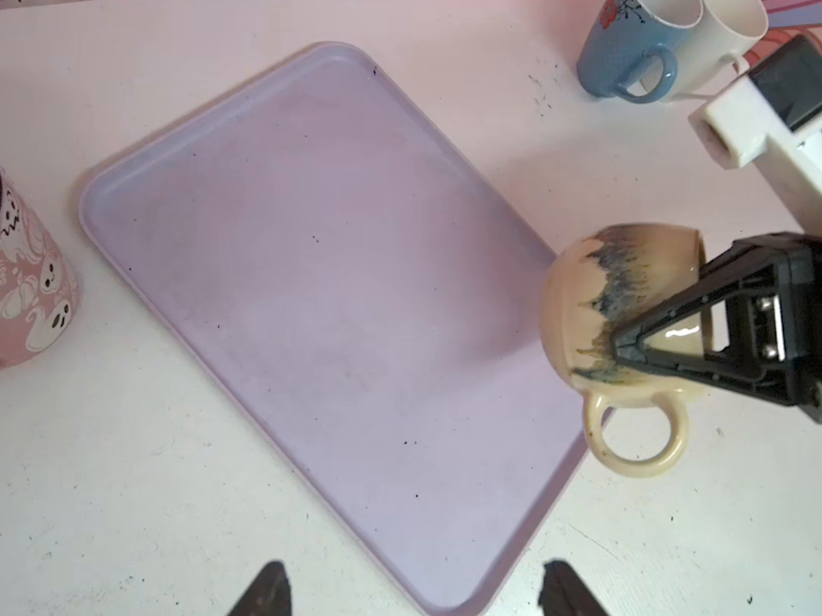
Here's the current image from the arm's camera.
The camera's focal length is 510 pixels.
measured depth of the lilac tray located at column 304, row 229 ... 39.0 cm
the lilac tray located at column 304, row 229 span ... 38.5 cm
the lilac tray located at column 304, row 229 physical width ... 27.0 cm
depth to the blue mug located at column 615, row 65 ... 49.4 cm
